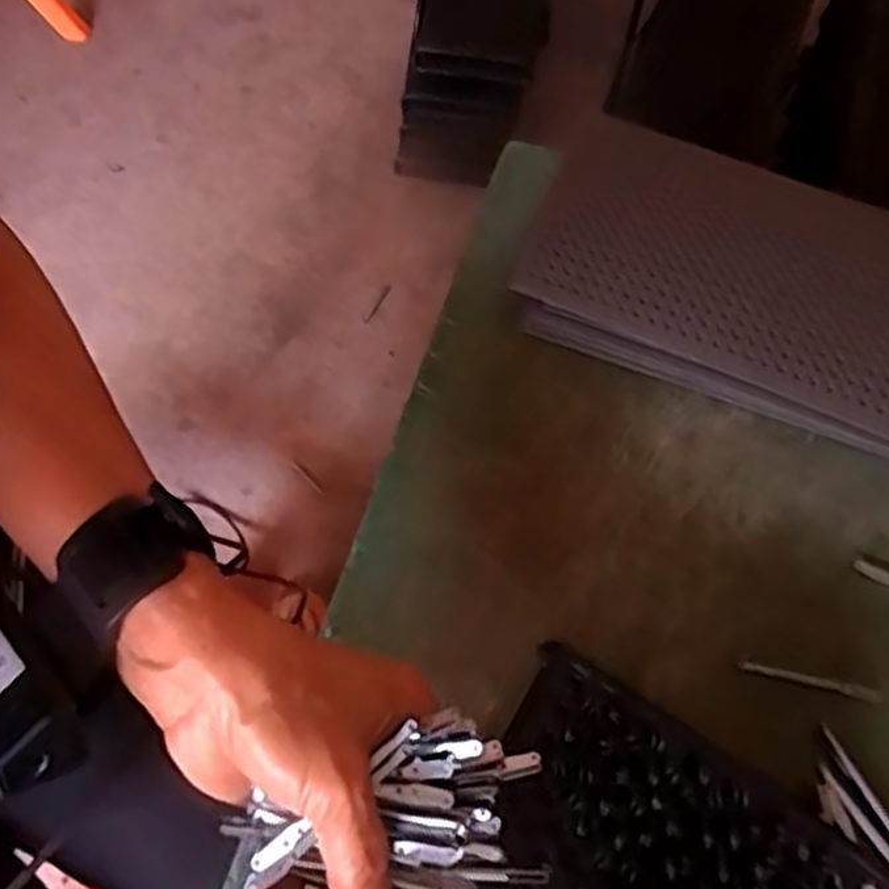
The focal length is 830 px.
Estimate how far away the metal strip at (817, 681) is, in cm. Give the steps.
Edges: (738, 666), (879, 697)
True size ≈ 7.0 cm
Apparent size = √((879 − 738)² + (697 − 666)²) = 144 px
Distance from the camera = focal length × true size / apparent size = 830 × 7.0 / 144 = 40.3 cm
